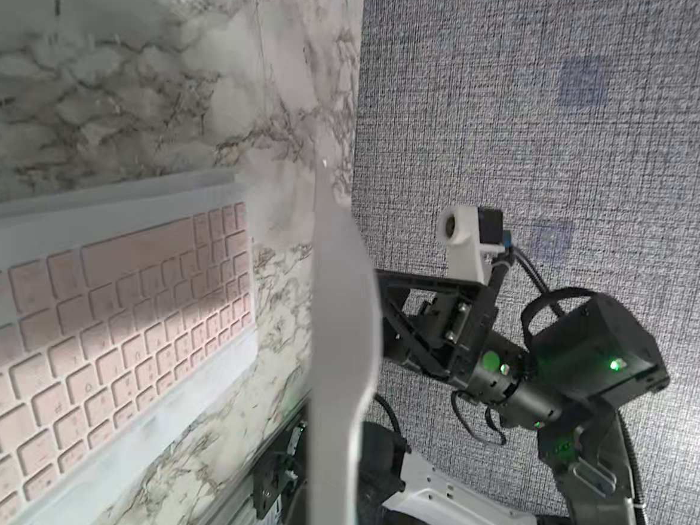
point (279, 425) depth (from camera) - 51.7 centimetres
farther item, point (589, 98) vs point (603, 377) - point (589, 98)
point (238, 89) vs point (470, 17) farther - point (470, 17)
